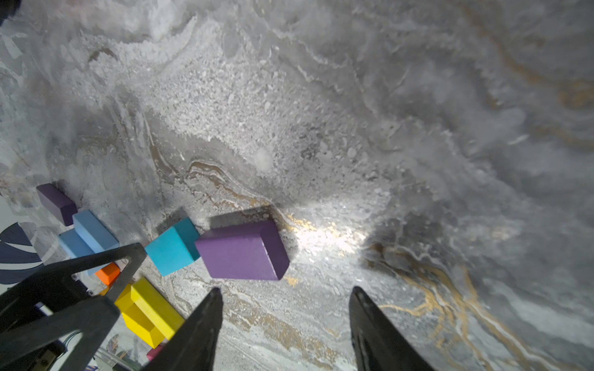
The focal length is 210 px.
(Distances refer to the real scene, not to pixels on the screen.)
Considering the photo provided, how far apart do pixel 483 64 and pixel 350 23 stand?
0.150ft

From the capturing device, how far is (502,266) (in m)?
0.081

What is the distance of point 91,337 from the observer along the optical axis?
11.9 cm

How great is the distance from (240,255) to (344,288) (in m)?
0.063

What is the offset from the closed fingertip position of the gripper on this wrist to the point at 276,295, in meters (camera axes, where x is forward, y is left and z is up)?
(0.051, 0.009, -0.024)

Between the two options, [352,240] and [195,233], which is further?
[195,233]

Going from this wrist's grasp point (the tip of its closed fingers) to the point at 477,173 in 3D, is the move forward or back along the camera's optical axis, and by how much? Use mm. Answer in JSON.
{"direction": "back", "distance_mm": 20}

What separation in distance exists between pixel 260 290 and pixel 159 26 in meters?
0.169

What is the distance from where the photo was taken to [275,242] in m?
0.123

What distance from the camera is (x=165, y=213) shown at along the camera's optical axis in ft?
0.580

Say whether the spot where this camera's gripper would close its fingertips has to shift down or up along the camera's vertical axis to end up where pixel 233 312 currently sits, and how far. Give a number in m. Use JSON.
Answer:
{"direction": "down", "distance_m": 0.054}

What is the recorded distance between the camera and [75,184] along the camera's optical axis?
0.246m

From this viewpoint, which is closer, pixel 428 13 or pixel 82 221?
pixel 428 13

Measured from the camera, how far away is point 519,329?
0.085 meters

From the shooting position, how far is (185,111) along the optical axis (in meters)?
0.130

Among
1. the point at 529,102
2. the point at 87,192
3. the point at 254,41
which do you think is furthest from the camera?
the point at 87,192

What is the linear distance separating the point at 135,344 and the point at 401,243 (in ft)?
1.553

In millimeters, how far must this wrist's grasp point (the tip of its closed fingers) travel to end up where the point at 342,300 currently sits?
43

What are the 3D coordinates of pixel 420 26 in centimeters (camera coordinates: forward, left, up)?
(7.0, -4.4, 4.9)

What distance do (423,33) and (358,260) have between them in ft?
0.307

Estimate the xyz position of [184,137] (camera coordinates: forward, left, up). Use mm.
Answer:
(137, 68, 27)

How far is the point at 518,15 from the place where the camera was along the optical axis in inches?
2.36

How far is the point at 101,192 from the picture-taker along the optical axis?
22.1 cm

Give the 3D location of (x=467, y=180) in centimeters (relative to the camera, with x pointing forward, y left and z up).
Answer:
(7.7, -6.7, 0.1)

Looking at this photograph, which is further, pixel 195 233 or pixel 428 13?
pixel 195 233

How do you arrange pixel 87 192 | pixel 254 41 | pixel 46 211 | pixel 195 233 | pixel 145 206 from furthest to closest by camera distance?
pixel 46 211, pixel 87 192, pixel 145 206, pixel 195 233, pixel 254 41

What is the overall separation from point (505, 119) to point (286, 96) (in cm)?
8.0
